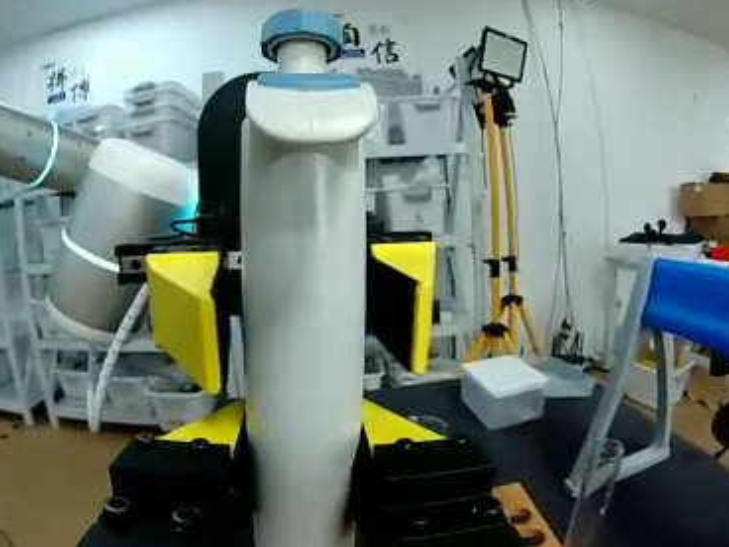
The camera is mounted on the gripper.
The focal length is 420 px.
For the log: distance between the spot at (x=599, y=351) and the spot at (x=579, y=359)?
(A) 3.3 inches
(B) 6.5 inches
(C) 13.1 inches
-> C
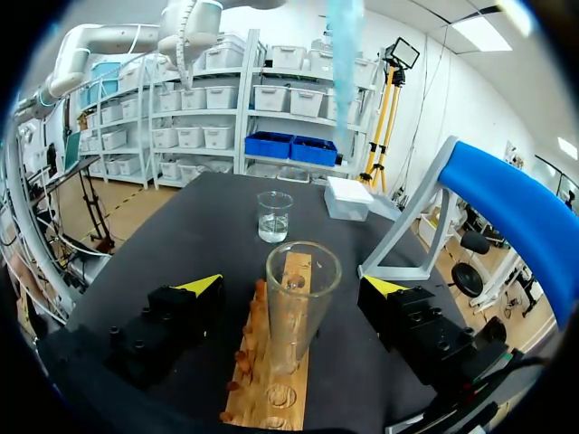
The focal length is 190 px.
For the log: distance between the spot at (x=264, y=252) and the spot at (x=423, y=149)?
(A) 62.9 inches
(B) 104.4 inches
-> B
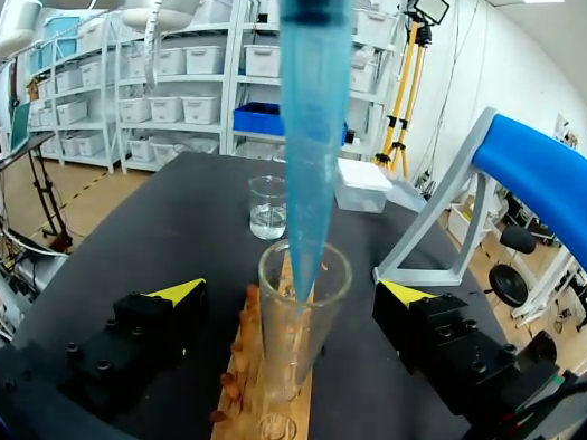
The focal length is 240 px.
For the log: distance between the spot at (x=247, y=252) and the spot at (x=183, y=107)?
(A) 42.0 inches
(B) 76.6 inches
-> B
